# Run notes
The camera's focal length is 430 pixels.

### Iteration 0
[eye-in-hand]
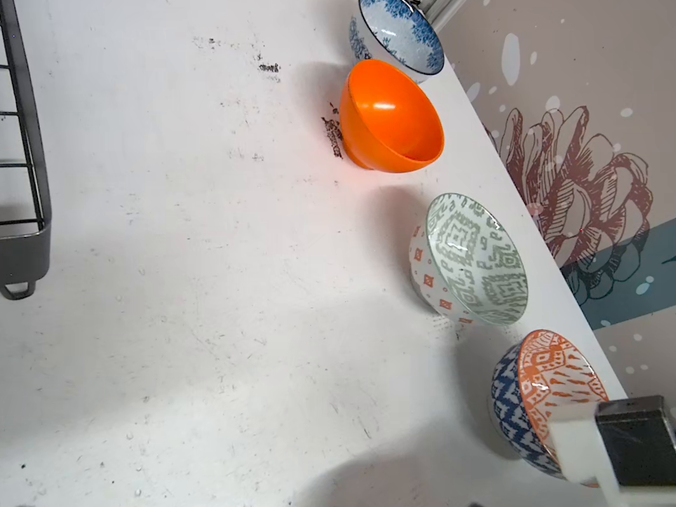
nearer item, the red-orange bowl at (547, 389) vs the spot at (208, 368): spot at (208, 368)
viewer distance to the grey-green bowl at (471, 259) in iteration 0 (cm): 46.1

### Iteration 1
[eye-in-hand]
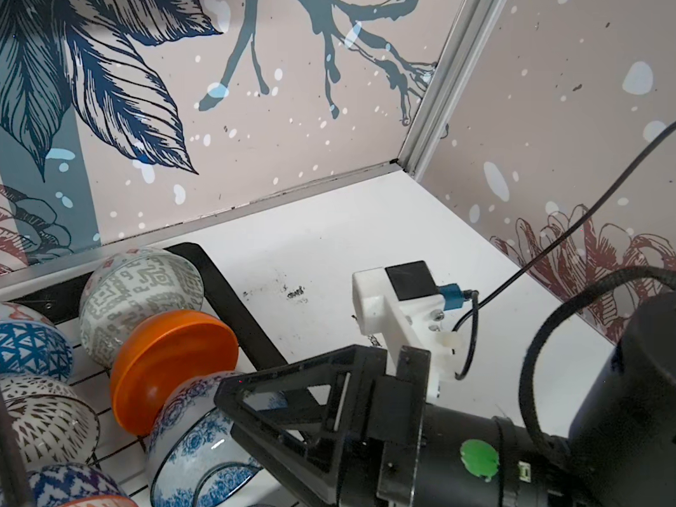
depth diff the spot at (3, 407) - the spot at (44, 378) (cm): -14.7
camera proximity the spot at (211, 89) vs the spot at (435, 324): spot at (435, 324)
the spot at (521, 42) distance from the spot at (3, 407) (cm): 74.2
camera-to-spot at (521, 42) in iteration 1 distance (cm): 68.6
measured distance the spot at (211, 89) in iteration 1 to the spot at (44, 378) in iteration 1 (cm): 36.3
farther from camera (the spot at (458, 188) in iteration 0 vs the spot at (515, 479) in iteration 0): spot at (458, 188) in iteration 0
